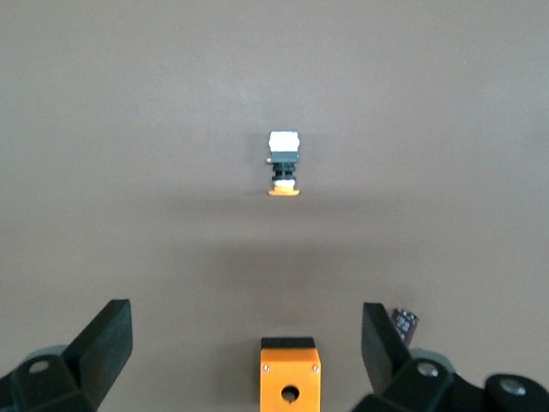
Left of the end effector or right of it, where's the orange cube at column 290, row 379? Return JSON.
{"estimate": "right"}
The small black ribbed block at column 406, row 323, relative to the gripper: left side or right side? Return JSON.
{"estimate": "right"}
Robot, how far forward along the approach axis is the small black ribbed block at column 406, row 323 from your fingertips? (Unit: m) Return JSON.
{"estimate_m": 0.32}
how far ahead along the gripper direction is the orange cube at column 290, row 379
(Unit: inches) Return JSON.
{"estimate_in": 11}
